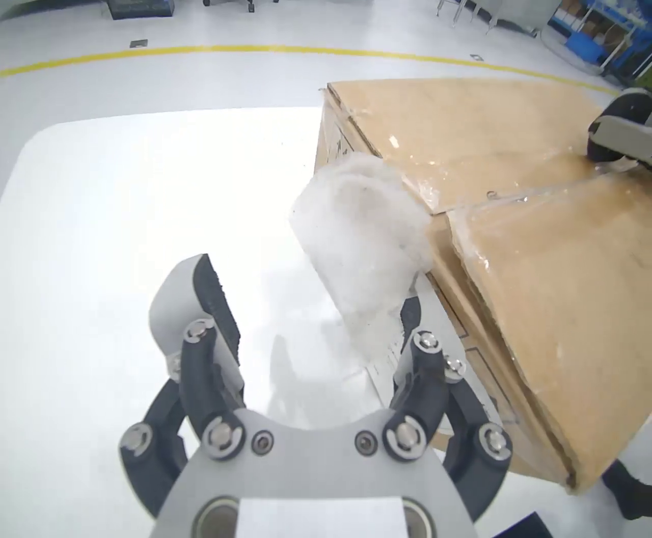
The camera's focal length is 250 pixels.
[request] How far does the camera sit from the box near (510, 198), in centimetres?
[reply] Around 12.5 cm.
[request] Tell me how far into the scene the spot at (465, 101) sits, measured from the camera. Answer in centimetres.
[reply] Around 18.1 cm.
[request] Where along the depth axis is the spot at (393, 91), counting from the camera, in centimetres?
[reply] Around 17.1 cm.
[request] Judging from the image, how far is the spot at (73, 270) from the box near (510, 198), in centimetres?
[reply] Around 38.6 cm.
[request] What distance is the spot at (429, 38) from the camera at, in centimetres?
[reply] Around 218.8 cm.
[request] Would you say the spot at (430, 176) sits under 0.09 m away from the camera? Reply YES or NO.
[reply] NO.
